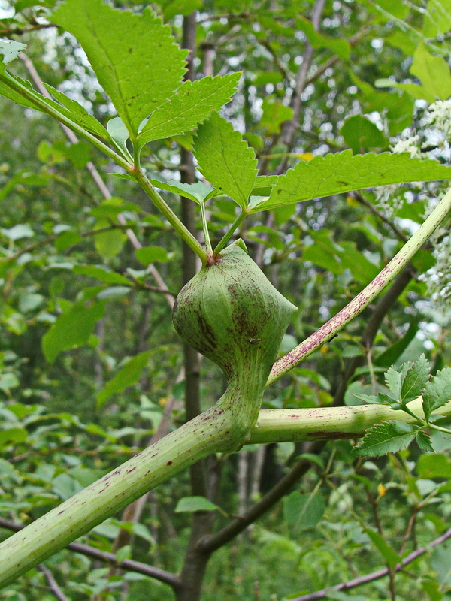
How far away from the viewer does the bulbous green sheath sit?
roughly 26.6 cm
Compute the depth of the thin branch at [258, 505] in camera coordinates.
roughly 58.8 cm
Are the camera and the spot at pixel [95, 304] separated by more than 200 cm?
nope
Need the closer of the spot at pixel [157, 32] and the spot at pixel [429, 88] to the camera.
the spot at pixel [157, 32]
I want to know how far the green leaflet at [189, 107] is from the camera.
roughly 28.1 cm
Estimate the distance from the camera to the spot at pixel [229, 360].
roughly 27.4 cm
